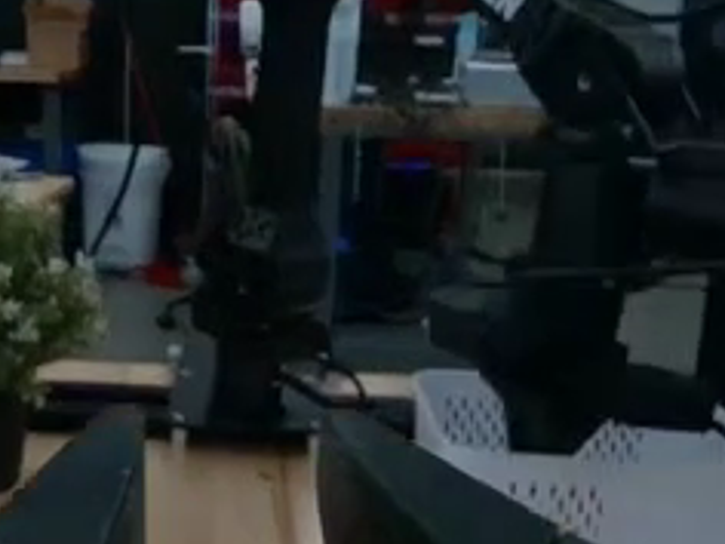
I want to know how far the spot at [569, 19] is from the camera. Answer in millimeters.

It's about 579 millimeters away.

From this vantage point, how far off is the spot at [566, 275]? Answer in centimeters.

Approximately 58.2 centimeters.

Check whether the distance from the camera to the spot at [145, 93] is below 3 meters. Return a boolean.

false

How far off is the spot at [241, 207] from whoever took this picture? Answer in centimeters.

I'd estimate 75.6 centimeters.

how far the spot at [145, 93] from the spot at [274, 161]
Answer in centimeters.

roughly 391.7 centimeters

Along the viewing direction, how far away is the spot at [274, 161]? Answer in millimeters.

It's 749 millimeters away.

